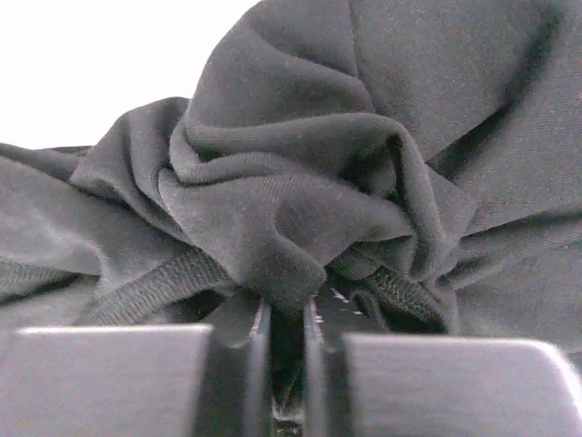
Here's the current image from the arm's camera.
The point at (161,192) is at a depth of 0.105 m.
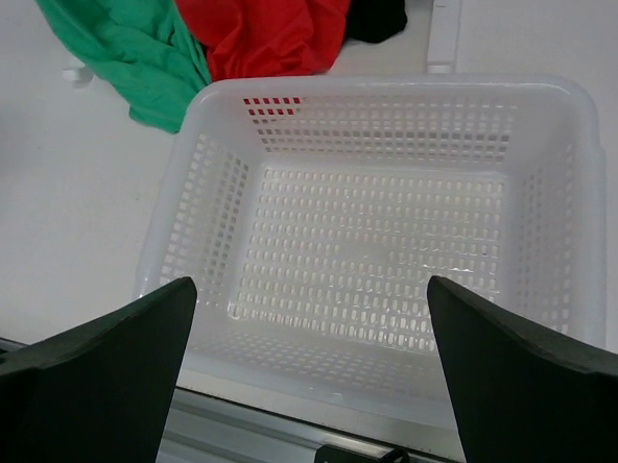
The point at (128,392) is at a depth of 0.099 m.
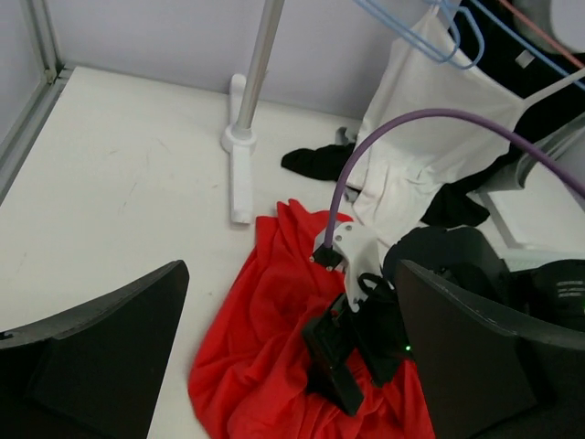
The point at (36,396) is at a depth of 0.064 m.
